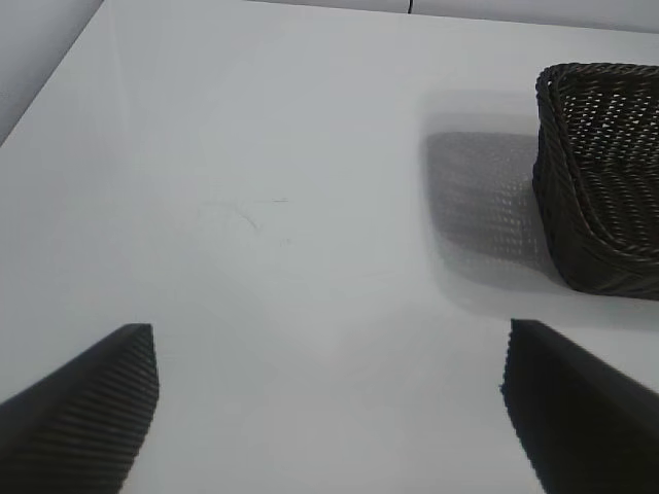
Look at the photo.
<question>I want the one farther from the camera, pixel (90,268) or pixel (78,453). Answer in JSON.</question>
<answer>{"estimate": "pixel (90,268)"}</answer>
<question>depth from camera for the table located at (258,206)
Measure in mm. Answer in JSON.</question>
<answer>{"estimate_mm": 448}</answer>
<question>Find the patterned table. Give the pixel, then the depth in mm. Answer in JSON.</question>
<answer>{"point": null, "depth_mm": null}</answer>
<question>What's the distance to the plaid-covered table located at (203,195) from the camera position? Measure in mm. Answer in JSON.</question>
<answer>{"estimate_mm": null}</answer>
